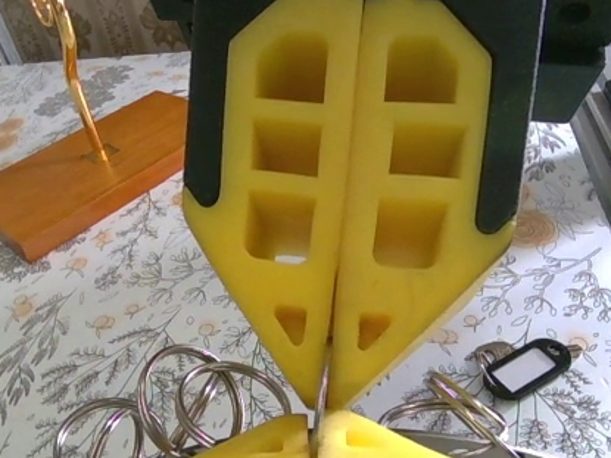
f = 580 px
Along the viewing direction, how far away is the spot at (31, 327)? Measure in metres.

0.355

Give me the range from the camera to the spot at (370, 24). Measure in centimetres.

8.5

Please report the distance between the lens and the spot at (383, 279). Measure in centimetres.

8.5

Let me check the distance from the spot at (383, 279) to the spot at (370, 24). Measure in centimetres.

3.8

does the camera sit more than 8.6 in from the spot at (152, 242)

Yes.

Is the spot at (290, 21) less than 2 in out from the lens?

No.

